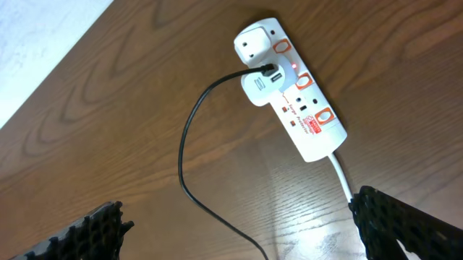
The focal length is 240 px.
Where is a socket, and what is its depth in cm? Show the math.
Pixel: (294, 94)
Endpoints: (243, 28), (324, 156)
Size in the image = √((324 − 243)² + (156 − 28)²) = 151 px
Real size ≈ 20.8 cm
Distance = focal length × real size / size in the image = 240 × 20.8 / 151 = 33.1 cm
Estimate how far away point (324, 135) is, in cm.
30.9
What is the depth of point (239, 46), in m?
0.33
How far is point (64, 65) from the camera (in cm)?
50.7
